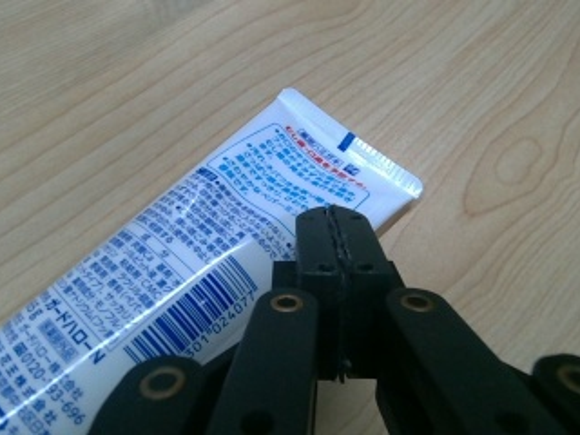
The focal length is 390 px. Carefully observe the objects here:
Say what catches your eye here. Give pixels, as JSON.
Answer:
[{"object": "white printed tube", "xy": [202, 263]}]

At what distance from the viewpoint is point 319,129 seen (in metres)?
0.129

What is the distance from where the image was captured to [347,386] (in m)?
0.110

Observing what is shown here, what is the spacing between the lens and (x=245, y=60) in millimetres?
161

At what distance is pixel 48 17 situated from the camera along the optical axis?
167mm

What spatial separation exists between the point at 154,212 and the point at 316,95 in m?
0.081

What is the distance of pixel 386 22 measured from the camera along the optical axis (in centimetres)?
17.3

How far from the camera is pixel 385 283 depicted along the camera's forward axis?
0.253 ft

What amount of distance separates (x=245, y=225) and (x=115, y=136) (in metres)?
0.073

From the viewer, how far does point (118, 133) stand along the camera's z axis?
0.144m

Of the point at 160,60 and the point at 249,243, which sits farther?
the point at 160,60

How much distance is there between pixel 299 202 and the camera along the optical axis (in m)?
0.113

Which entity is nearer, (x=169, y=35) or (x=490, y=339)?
(x=490, y=339)

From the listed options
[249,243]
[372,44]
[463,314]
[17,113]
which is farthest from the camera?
[372,44]

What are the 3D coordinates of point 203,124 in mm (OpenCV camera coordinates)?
(-32, -35, 148)

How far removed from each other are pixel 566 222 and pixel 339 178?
0.084m

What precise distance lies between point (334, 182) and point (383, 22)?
9.7 cm

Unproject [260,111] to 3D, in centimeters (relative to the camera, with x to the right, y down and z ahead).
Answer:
(-1.1, -4.1, 15.1)
